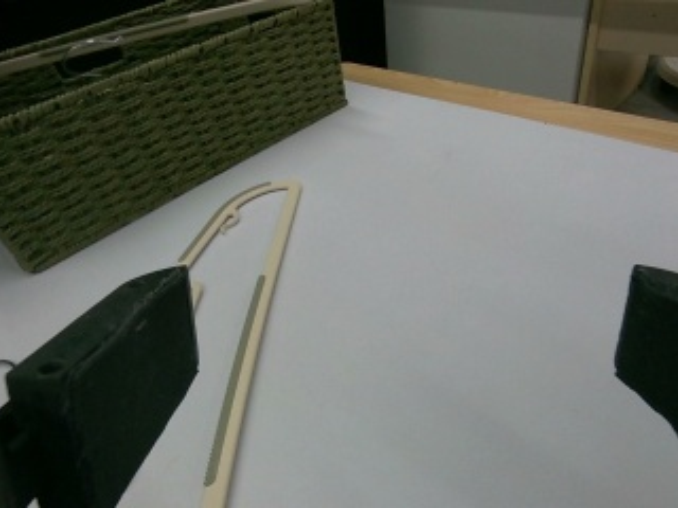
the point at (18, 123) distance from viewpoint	35 cm
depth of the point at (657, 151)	37 cm
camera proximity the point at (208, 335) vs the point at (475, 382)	the point at (475, 382)
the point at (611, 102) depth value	155 cm
